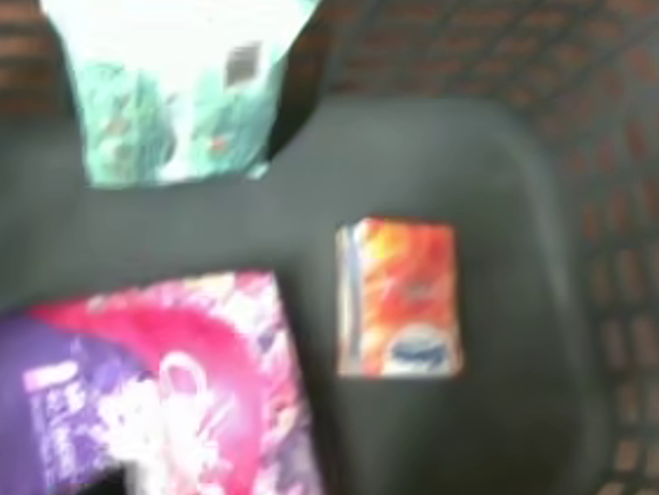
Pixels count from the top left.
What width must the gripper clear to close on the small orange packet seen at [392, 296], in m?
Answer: 0.057 meters
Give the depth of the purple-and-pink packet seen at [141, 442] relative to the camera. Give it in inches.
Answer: 10.3 inches
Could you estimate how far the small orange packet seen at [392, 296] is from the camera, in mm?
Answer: 355 millimeters
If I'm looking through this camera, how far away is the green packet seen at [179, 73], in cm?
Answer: 25.9 centimeters
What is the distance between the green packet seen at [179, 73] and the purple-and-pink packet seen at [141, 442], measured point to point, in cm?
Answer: 12.7 centimeters
